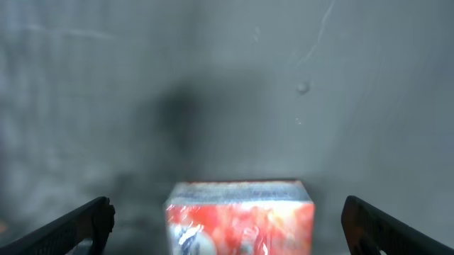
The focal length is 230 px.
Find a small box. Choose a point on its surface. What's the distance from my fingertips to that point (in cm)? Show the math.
Where the fingertips would meet: at (225, 209), depth ≈ 9.5 cm
Small box: at (238, 218), depth ≈ 11.4 cm
Forward = object depth − fingertip depth = 11.4 − 9.5 = 1.9 cm
Right of the fingertips ≈ 0.7 cm
Down from the fingertips ≈ 1.2 cm
Total distance = √(forward² + right² + down²) = √(1.9² + 0.7² + 1.2²) = 2.4 cm
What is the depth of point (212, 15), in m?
0.117
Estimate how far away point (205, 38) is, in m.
0.119
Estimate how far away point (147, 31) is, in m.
0.119
